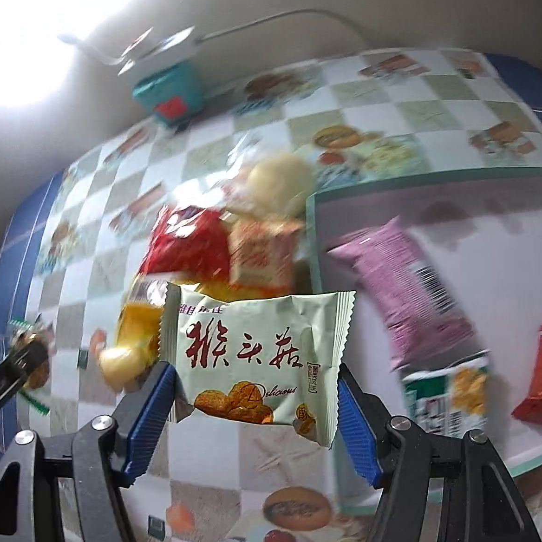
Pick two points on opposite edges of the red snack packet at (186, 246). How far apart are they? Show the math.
True span ≈ 5.9 cm
Opposite edges: (184, 273), (191, 206)
Span in the image = √((191 - 184)² + (273 - 206)²) = 67 px
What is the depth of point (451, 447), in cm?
6.2
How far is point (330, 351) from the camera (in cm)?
10.6
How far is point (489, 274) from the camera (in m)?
0.17
